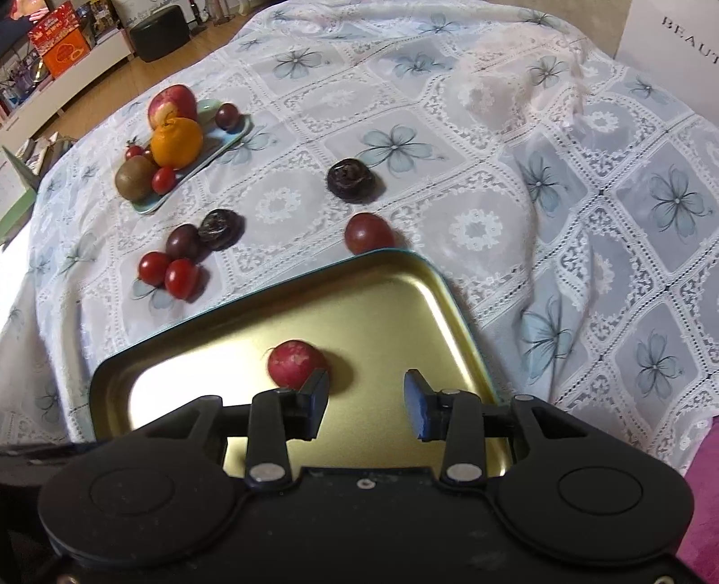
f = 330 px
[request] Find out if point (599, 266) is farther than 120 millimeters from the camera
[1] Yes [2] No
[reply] 1
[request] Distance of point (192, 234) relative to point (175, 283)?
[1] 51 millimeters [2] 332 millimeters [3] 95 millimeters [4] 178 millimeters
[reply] 1
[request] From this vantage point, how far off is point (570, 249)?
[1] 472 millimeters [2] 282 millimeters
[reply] 2
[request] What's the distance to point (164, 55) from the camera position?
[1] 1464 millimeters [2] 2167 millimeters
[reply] 1
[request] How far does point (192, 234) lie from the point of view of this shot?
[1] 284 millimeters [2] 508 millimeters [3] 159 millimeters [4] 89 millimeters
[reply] 1
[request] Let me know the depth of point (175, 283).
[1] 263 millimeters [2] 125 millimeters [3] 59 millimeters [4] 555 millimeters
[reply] 1
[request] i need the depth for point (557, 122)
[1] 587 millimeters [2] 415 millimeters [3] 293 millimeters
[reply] 3
